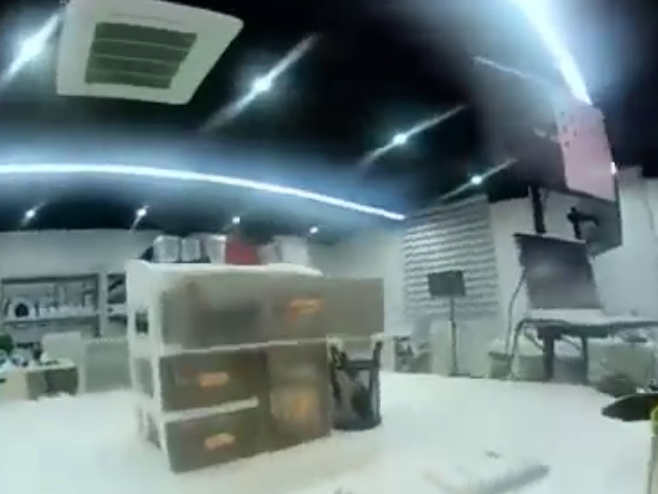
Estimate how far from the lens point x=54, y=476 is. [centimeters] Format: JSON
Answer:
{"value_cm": 29.3}
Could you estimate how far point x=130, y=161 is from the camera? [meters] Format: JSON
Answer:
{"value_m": 3.484}
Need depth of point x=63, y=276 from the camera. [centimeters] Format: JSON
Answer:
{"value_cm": 421.5}
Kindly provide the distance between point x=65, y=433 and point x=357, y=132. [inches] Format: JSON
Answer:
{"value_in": 139.6}
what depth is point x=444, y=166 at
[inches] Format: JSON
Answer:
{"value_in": 170.8}
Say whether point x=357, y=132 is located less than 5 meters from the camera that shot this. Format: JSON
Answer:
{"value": true}
